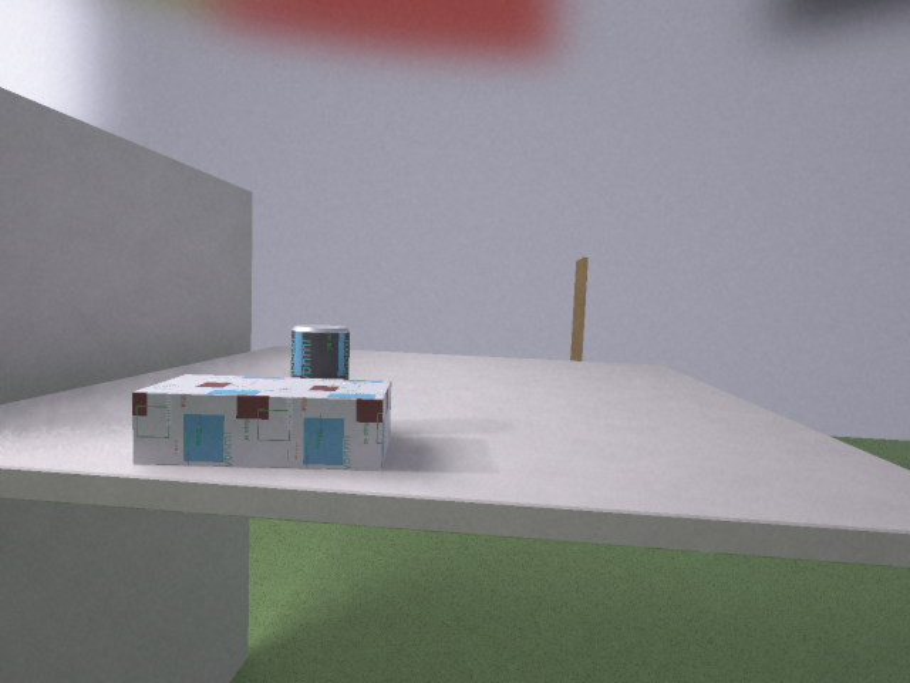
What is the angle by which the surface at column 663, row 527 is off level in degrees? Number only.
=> 90
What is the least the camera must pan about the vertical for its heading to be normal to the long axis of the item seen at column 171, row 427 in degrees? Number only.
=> 3
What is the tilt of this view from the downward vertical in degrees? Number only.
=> 85
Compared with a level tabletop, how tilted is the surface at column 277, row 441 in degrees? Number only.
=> 90
